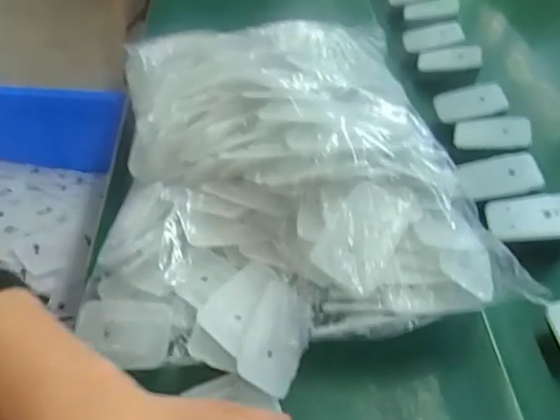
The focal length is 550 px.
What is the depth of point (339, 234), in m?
0.38
